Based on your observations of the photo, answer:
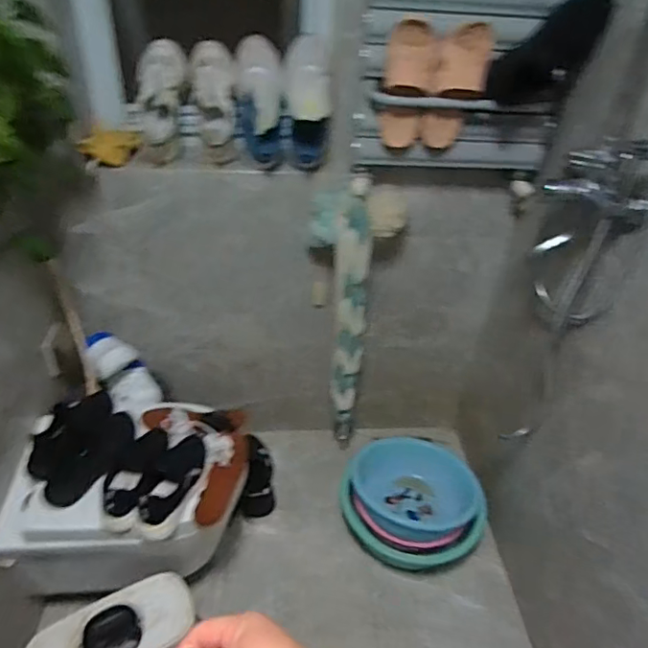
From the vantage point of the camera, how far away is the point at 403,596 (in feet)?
4.708

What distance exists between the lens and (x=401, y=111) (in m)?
1.184

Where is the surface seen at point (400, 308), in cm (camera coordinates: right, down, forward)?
(22.5, -4.7, 162.1)

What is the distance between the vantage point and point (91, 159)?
1.260 meters

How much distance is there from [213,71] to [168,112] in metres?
0.147

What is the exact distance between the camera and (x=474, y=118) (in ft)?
3.871

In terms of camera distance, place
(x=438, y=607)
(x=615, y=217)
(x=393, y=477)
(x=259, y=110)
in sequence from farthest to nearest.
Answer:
(x=393, y=477) → (x=438, y=607) → (x=259, y=110) → (x=615, y=217)

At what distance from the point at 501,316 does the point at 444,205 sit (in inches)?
14.62

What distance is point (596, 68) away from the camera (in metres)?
1.102

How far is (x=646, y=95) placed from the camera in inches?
35.70

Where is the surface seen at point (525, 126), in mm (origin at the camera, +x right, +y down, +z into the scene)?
(445, -436, 1208)

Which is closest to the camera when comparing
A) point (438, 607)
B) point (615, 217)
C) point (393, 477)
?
point (615, 217)

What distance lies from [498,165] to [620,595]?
941 mm

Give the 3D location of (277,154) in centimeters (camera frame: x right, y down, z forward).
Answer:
(-11.5, -41.7, 135.1)

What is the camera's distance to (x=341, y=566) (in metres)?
1.488

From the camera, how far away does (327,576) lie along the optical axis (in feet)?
4.801

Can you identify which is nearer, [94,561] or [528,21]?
[528,21]

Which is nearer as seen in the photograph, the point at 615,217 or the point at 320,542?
the point at 615,217

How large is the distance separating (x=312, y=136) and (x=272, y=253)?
35.5 centimetres

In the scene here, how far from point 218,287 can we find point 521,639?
1220mm

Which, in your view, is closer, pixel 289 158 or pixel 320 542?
pixel 289 158

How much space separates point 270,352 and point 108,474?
687 mm

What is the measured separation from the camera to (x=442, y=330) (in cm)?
166.8
